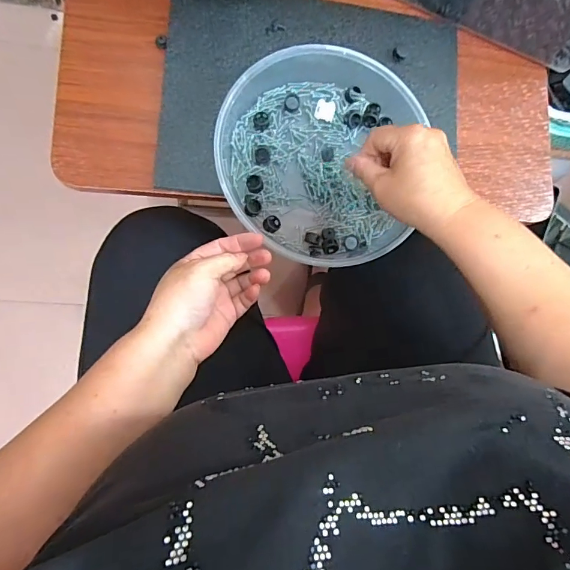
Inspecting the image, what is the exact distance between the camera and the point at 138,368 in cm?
30.2

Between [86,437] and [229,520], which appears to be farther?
[86,437]

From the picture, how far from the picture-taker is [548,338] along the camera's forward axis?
0.30m

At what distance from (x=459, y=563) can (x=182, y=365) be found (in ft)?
0.76

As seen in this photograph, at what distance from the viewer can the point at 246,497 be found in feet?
0.49

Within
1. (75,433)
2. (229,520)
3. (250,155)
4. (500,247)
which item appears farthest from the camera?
(250,155)

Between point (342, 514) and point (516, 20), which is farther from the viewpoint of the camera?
point (516, 20)

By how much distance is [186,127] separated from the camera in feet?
1.44

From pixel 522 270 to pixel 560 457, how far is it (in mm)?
170

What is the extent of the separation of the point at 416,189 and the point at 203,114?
0.25 metres

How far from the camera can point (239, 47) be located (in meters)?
0.47

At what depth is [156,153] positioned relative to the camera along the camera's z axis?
17.01 inches

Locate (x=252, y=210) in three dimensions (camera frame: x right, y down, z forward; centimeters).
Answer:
(-3.4, -7.8, 42.8)

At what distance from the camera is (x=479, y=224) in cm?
32.0

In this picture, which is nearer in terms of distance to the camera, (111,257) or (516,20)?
(111,257)

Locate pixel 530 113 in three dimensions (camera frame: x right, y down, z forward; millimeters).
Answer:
(315, -220, 523)

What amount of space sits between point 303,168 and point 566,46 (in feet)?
1.22

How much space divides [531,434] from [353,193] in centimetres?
31.2

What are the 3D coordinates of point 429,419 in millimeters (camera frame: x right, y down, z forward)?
(66, 62, 187)

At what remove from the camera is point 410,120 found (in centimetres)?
45.0

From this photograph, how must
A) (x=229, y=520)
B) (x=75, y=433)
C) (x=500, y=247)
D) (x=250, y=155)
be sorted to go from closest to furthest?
(x=229, y=520) → (x=75, y=433) → (x=500, y=247) → (x=250, y=155)

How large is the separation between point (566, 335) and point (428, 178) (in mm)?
156

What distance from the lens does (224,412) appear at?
0.22 m
